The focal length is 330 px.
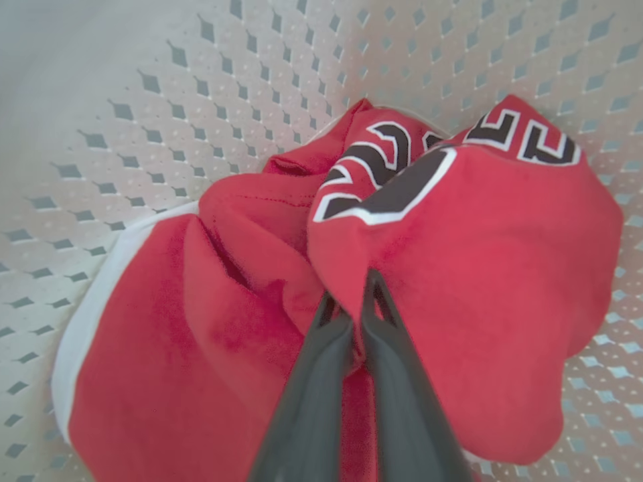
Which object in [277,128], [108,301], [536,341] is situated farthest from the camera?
[277,128]

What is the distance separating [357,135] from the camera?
16.5cm

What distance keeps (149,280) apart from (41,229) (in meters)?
0.038

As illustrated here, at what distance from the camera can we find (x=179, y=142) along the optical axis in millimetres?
134

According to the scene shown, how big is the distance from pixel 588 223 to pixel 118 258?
19.6 cm

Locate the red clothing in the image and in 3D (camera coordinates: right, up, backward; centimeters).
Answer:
[484,268], at (6.1, -1.0, -11.2)

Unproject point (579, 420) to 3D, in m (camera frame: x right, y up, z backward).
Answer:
(0.115, -0.081, -0.123)

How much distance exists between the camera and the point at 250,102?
14.6cm

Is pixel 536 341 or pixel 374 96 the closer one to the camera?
pixel 536 341

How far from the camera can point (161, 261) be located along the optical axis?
13.9cm

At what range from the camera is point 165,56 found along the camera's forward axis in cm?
10.7

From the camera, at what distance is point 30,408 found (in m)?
0.138

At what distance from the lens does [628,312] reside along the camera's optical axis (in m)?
0.130

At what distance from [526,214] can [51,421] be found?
0.720 ft

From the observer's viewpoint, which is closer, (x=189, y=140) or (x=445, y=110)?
(x=189, y=140)

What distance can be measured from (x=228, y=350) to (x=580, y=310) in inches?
5.74

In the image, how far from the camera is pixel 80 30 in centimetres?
8.7

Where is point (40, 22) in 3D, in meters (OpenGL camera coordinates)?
(-0.065, 0.051, -0.079)
